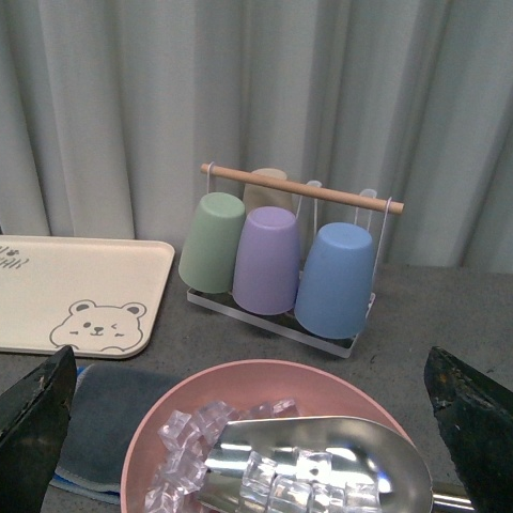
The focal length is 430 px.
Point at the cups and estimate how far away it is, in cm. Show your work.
Position in the image: (269, 262)
Opposite edges: (262, 314), (274, 206)
Size in the image = √((274 − 262)² + (314 − 206)²) = 109 px
True size ≈ 12.2 cm
Depth = focal length × true size / size in the image = 430 × 12.2 / 109 = 48.1 cm
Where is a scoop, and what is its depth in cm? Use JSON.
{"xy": [367, 436], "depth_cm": 28.8}
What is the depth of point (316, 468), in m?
0.29
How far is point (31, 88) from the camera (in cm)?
62.6
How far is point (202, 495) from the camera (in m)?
0.30
